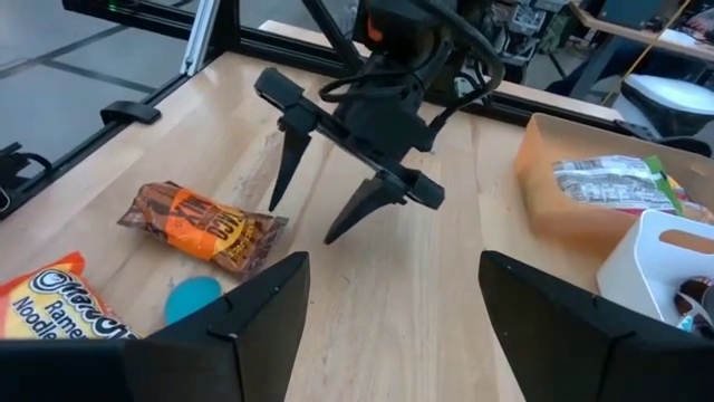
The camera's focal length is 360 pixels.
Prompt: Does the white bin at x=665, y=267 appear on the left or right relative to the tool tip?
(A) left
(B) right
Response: (B)

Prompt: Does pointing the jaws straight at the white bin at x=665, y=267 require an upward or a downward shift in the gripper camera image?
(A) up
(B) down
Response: (B)

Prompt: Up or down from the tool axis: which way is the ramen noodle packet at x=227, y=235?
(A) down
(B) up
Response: (A)

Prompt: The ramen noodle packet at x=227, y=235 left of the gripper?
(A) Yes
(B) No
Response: (A)

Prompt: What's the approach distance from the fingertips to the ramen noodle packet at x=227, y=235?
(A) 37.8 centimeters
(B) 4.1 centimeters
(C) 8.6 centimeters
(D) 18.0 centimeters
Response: (D)

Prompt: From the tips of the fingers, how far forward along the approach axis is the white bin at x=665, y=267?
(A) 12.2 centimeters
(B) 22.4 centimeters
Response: (B)

